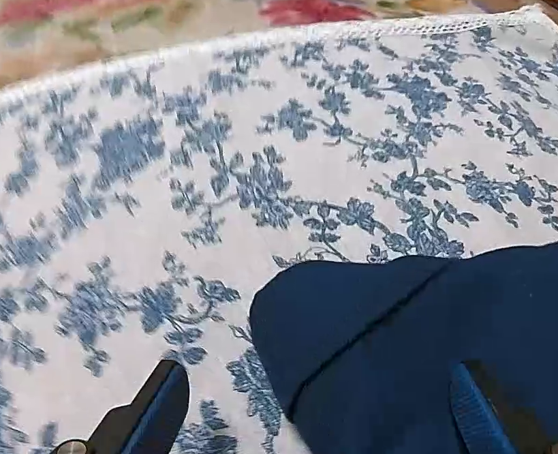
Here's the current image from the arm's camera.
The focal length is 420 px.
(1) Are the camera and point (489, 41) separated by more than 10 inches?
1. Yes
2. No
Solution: 1. Yes
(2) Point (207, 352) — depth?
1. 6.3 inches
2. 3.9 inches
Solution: 1. 6.3 inches
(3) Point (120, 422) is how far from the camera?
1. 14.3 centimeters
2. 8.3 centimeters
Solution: 2. 8.3 centimeters
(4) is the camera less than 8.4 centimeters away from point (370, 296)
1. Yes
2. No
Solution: 2. No
